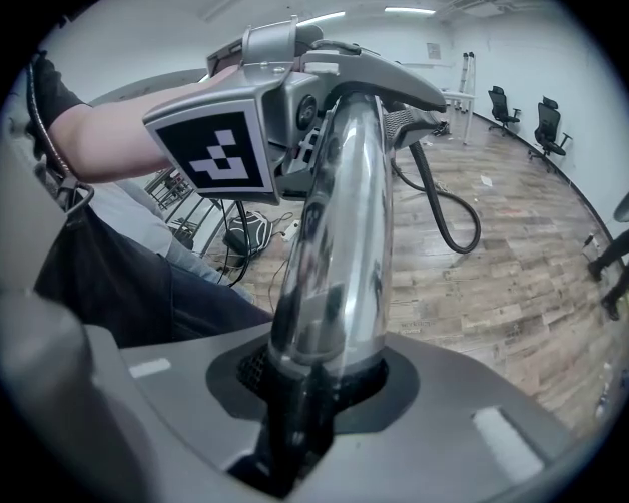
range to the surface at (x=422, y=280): 0.78 metres
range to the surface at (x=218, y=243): 1.58 metres
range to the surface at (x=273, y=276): 1.12 metres
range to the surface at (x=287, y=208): 1.54 metres
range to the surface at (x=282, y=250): 1.23 metres
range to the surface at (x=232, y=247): 1.20 metres
